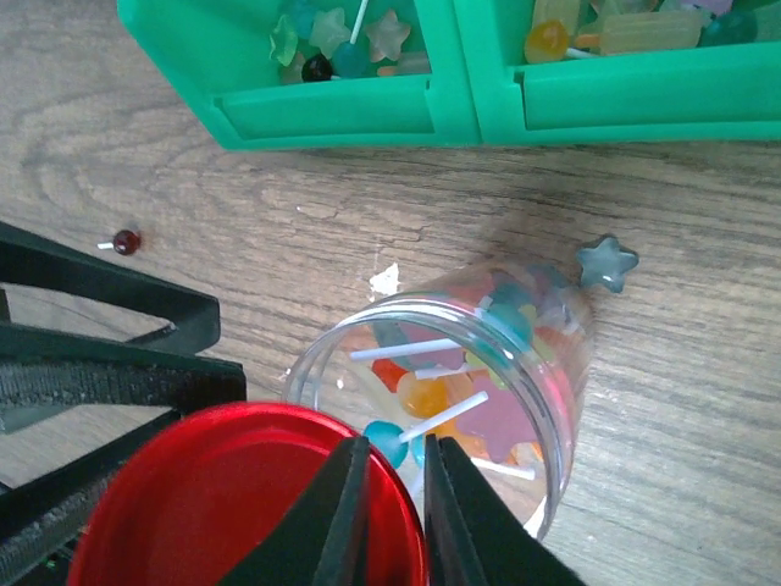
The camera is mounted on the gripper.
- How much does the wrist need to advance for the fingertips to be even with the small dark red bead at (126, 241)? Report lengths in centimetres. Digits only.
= 19.9
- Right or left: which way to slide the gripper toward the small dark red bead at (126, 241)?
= left
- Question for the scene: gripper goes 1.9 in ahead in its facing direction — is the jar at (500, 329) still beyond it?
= No
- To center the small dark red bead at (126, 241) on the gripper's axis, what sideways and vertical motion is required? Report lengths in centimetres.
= left 16.3, then down 2.2
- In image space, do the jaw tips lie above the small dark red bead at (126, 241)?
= No
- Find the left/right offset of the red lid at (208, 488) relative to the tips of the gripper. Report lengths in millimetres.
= left 38
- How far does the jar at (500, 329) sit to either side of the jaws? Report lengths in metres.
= right 0.024
